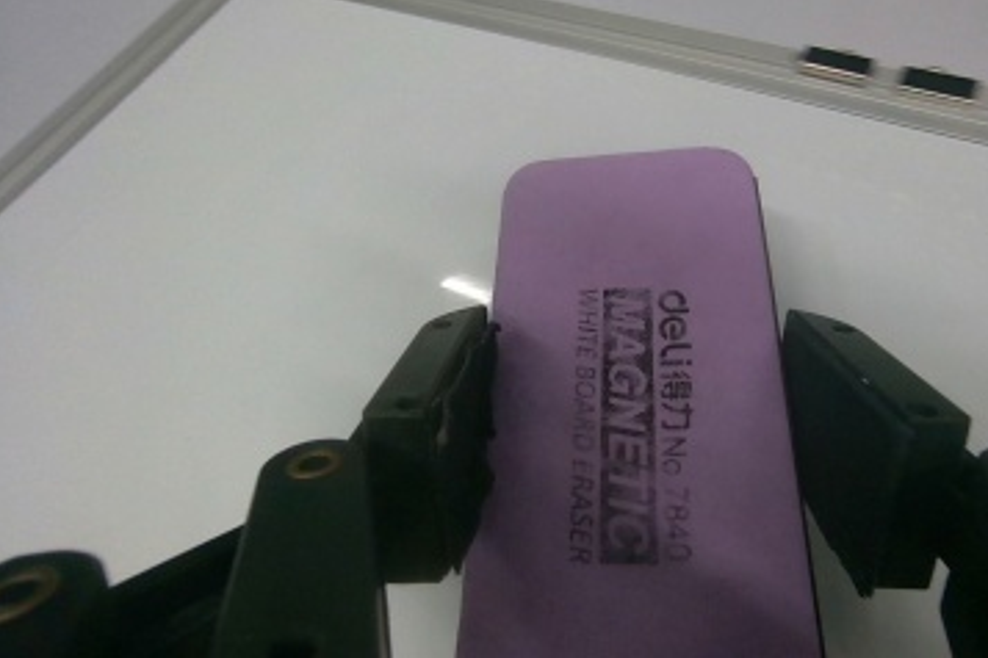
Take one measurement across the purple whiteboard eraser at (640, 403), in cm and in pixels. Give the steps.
Actual size: about 4.1 cm
Edges: (496, 403), (784, 403)
Apparent size = 784 - 496 = 288 px
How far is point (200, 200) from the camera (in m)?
0.173
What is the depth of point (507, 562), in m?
0.080
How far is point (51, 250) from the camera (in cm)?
17.3
